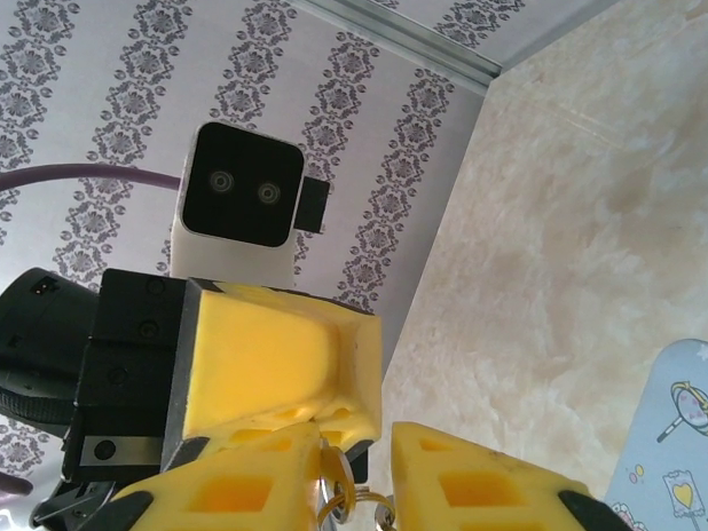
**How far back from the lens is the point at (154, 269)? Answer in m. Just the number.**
0.658

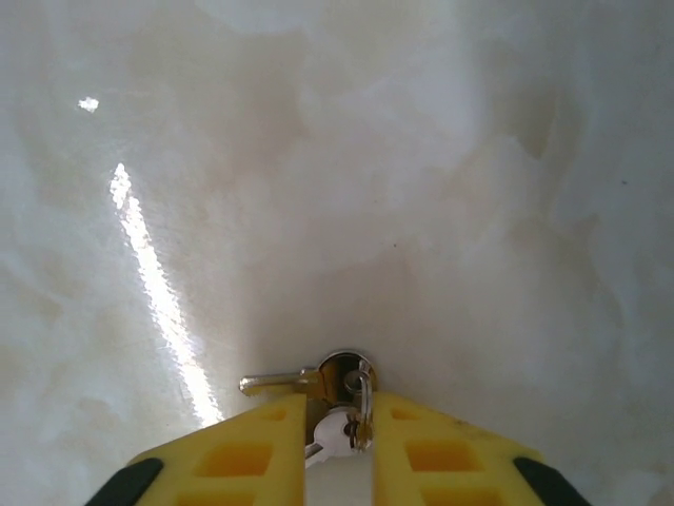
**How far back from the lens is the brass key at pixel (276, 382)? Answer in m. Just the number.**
0.091

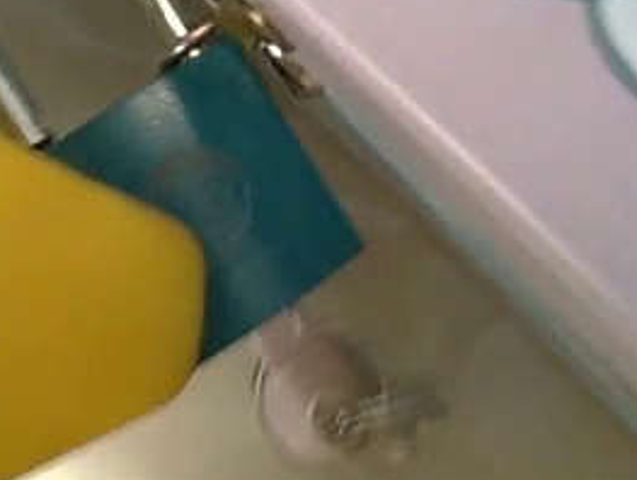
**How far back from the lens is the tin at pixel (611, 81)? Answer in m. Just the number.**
0.059

